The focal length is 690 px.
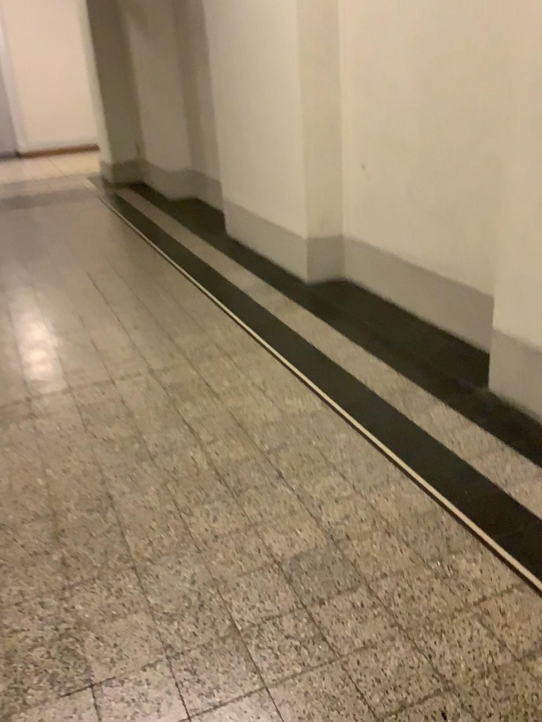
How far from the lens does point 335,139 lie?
4.27m

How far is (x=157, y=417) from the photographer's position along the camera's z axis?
296 centimetres

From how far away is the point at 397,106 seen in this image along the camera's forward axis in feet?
11.9

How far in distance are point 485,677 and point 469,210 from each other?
2.20m

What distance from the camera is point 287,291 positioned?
4301 millimetres

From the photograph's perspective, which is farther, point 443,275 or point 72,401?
point 443,275

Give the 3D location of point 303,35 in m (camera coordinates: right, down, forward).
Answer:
(0.19, -1.91, 4.06)

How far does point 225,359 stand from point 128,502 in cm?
118

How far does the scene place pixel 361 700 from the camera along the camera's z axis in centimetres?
165

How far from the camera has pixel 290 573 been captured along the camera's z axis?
2048 millimetres

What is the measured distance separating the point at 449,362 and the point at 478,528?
120 cm

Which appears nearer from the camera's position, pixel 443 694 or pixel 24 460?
pixel 443 694

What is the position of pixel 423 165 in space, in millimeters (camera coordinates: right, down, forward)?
(777, -998, 3524)

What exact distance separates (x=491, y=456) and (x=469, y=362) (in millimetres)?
804

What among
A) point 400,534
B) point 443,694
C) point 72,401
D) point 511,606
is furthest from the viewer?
point 72,401

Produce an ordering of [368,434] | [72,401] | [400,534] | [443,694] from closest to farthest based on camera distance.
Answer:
[443,694]
[400,534]
[368,434]
[72,401]

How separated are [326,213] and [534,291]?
206 centimetres

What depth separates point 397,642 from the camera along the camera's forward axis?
179cm

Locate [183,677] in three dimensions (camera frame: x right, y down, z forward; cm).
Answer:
(-22, 80, 174)

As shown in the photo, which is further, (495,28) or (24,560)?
(495,28)

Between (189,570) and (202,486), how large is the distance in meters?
0.43

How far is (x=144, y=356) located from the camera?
3560mm

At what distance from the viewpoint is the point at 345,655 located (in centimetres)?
177
